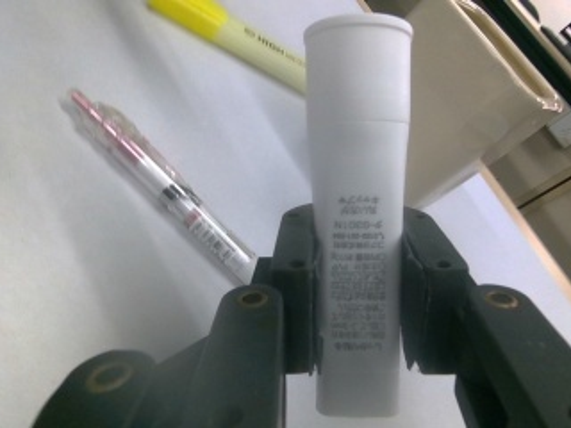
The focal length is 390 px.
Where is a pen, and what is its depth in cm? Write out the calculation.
Pixel: (111, 129)
Edge pixels: (153, 193), (176, 170)
Size in the image = sqrt((176 - 153)^2 + (193 - 170)^2) = 33 px
True size: about 1.2 cm
Depth = focal length * true size / size in the image = 390 * 1.2 / 33 = 14.2 cm
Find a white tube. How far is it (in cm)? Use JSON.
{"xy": [355, 43], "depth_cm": 8.1}
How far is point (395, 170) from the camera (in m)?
0.086
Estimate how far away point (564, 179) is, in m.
1.300
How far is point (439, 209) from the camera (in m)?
0.297
